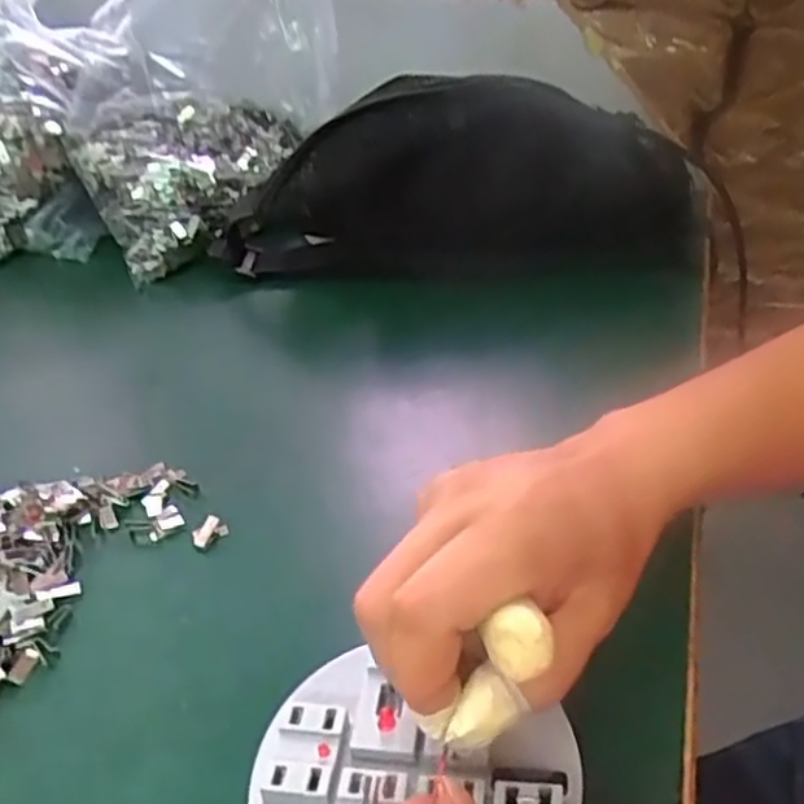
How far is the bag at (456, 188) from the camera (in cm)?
51.0
